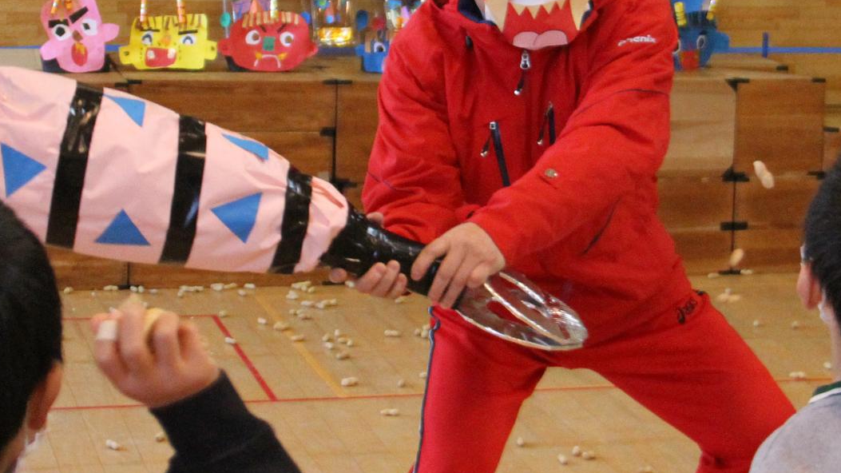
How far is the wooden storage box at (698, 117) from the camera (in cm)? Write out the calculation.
Edges: (698, 72), (698, 172)
Physical size ≈ 36.7 cm
Size in the image = 172 - 72 = 100 px
Focal length ≈ 1600 px
Distance from the camera = focal length * physical size / size in the image = 1600 * 36.7 / 100 = 587.2 cm
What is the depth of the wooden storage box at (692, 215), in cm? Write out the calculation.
Edges: (695, 172), (695, 272)
Physical size ≈ 37.2 cm
Size in the image = 272 - 172 = 100 px
Distance from the camera = focal length * physical size / size in the image = 1600 * 37.2 / 100 = 595.2 cm
